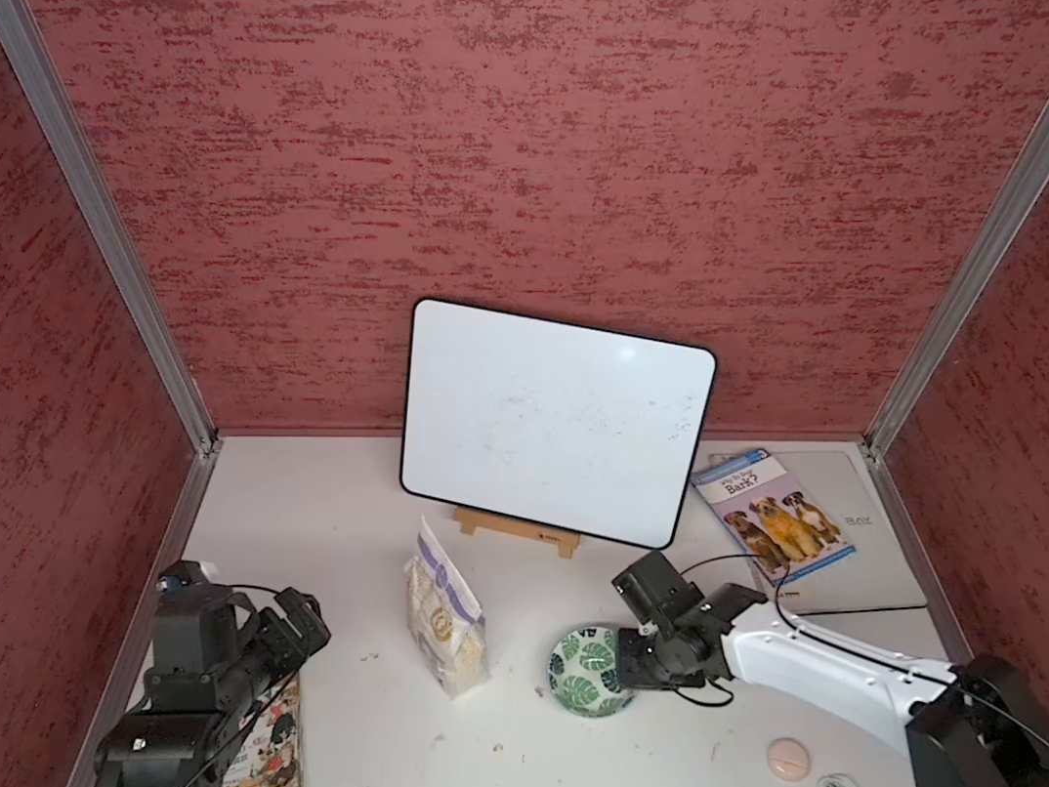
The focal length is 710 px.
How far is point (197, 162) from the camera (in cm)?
90.4
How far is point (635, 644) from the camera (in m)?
0.815
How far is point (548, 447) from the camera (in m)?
0.996
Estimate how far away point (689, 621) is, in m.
0.651
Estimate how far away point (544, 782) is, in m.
0.863
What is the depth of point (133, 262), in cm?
99.3
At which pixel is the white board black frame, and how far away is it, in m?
(595, 432), 0.983 m
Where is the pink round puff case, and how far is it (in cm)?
(790, 759), 87.1 cm
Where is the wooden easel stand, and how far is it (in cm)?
(566, 542), 104.2 cm
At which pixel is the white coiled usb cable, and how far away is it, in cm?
(833, 785), 84.9 cm
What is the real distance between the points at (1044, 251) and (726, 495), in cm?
51.0
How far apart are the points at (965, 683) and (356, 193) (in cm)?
86.5
